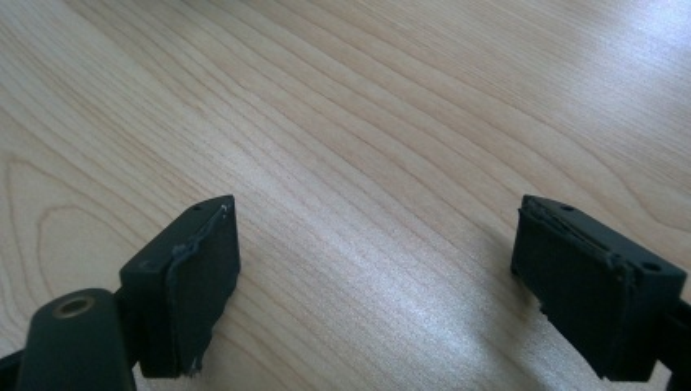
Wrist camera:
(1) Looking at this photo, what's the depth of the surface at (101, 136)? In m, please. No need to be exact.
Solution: 0.13
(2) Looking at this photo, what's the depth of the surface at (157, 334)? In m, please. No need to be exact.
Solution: 0.06
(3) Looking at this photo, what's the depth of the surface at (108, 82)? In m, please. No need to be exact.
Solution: 0.14
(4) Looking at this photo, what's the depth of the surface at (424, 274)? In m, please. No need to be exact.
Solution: 0.10
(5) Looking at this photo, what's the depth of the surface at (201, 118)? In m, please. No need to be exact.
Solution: 0.13
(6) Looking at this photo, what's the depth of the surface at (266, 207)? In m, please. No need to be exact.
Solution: 0.11
